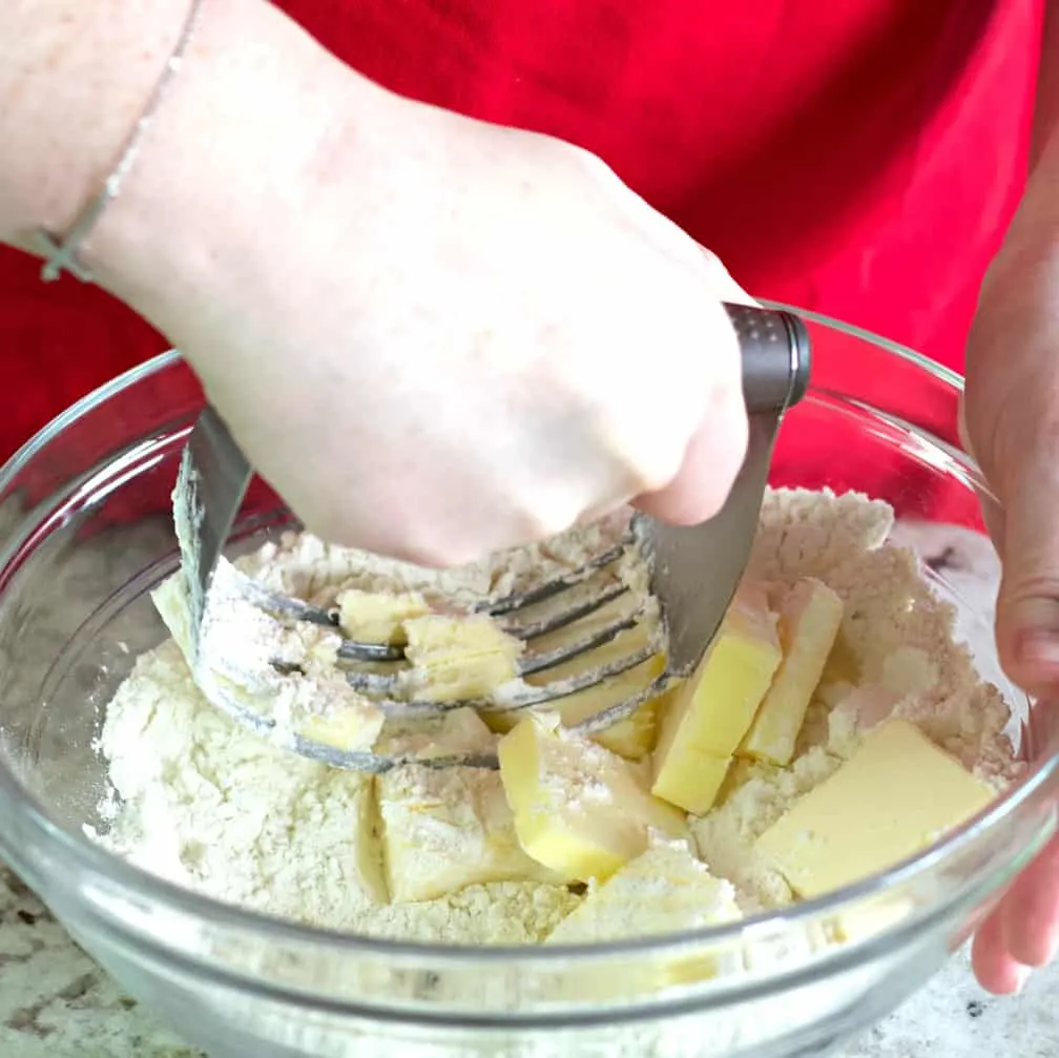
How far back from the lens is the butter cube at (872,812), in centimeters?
About 37.2 cm

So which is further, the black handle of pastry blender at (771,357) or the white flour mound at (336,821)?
The white flour mound

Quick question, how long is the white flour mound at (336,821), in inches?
About 7.2 in

